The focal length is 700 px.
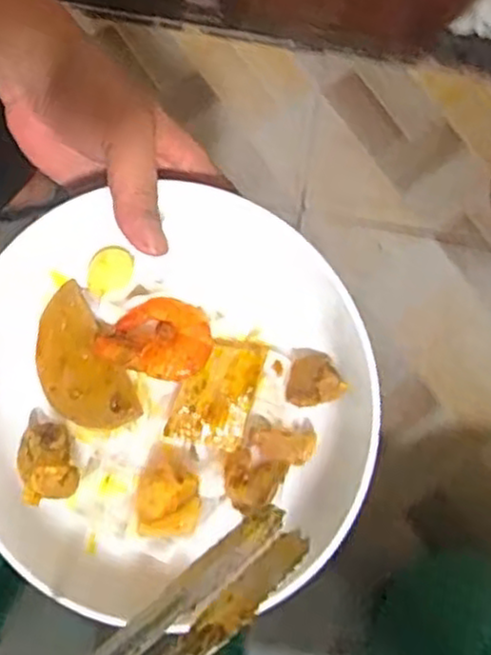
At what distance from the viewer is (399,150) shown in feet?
4.505

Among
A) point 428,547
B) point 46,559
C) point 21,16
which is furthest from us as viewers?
point 428,547

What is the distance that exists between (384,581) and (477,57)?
0.962 meters

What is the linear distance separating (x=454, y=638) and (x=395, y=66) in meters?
0.980

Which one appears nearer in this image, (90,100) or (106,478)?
(90,100)

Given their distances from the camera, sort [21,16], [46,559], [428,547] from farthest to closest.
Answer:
1. [428,547]
2. [46,559]
3. [21,16]

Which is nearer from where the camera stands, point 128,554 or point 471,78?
point 128,554

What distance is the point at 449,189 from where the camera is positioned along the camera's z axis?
1.370 meters

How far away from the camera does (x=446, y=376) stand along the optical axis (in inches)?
54.53

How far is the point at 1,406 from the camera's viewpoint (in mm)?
360

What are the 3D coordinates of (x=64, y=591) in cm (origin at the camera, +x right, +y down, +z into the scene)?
(-8.4, 11.7, 34.1)

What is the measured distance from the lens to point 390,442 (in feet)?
4.444

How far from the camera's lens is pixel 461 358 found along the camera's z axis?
138.9 centimetres

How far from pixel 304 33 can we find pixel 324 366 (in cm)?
113.3

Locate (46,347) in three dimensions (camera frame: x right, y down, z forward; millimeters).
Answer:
(-104, 10, 366)

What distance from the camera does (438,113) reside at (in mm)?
1382

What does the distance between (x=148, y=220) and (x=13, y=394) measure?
4.90 inches

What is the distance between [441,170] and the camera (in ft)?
4.498

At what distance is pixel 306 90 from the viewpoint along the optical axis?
1363 millimetres

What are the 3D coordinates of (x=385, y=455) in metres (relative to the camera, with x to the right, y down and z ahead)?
(0.238, 0.212, 1.347)

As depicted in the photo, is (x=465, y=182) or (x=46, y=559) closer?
(x=46, y=559)

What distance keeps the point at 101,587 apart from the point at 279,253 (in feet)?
0.577

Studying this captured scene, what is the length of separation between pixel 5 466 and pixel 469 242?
3.874 ft
